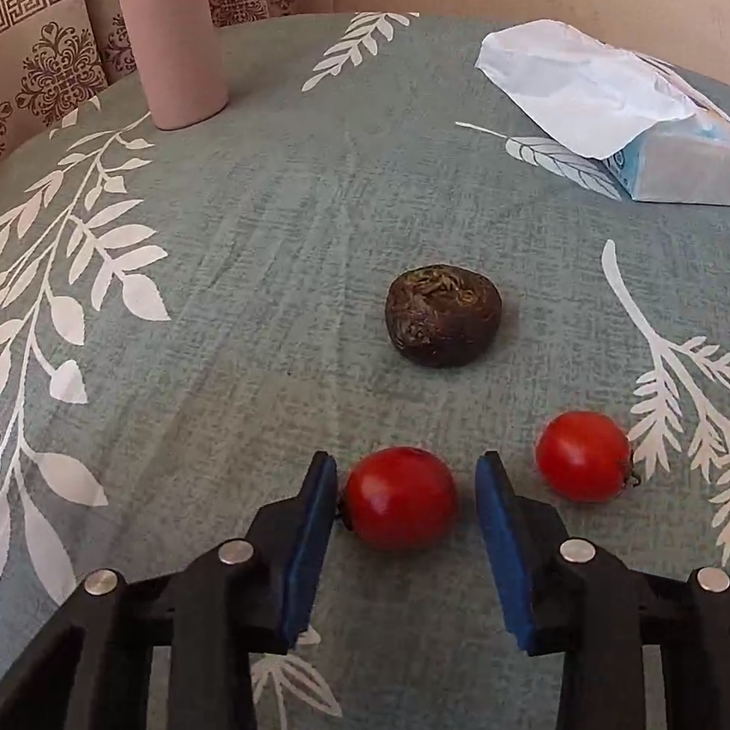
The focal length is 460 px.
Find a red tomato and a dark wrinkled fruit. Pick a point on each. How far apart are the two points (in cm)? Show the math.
Red tomato: pixel (402, 497), depth ≈ 10.8 cm
Dark wrinkled fruit: pixel (443, 315), depth ≈ 14.6 cm
Difference in the image plane ≈ 4.8 cm
Depth difference = 14.6 - 10.8 = 3.8 cm
Straight-line distance = sqrt(difference in the image plane^2 + depth difference^2) = sqrt(4.8^2 + 3.8^2) = 6.1 cm
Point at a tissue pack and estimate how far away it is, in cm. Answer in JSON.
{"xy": [618, 111], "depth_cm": 18.9}
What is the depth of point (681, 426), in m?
0.137
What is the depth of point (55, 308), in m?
0.179
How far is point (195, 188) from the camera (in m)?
0.227
